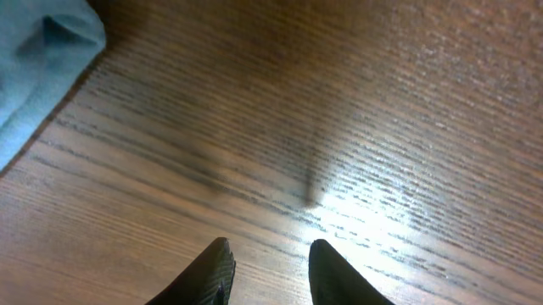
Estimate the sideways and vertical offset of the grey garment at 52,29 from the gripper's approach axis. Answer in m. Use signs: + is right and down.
[-0.063, -0.071]
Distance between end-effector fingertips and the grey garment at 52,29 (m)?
0.096
